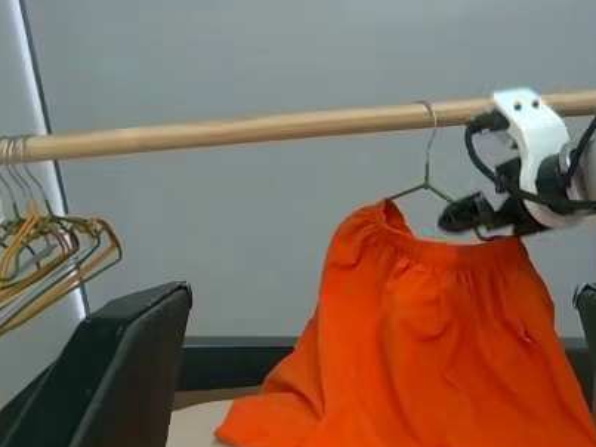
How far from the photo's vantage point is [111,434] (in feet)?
0.226

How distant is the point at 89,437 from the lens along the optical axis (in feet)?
0.211

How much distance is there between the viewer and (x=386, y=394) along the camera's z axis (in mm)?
564

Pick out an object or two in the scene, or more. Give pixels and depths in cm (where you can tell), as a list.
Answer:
- wooden rail (225, 135): 64.3 cm
- bright orange shorts (445, 376): 55.8 cm
- wire hanger (428, 141)

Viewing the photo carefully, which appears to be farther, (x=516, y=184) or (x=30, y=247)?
(x=30, y=247)

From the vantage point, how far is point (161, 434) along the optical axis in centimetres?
8.7

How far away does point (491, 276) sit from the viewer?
57.2 centimetres

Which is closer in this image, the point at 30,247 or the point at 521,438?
the point at 521,438

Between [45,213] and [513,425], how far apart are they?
55.4 centimetres

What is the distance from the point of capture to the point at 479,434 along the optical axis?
0.506 meters

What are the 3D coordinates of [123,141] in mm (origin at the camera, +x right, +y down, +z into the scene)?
(-187, -88, 648)

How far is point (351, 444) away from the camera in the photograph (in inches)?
20.26

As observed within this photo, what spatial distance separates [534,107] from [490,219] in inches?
4.06

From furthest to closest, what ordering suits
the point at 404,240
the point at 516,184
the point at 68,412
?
the point at 404,240 → the point at 516,184 → the point at 68,412

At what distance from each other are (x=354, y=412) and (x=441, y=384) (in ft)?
0.293

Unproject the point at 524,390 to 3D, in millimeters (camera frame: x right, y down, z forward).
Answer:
(211, 155, 526)

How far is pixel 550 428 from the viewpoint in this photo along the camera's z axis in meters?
0.498

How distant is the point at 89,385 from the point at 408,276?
56.9cm
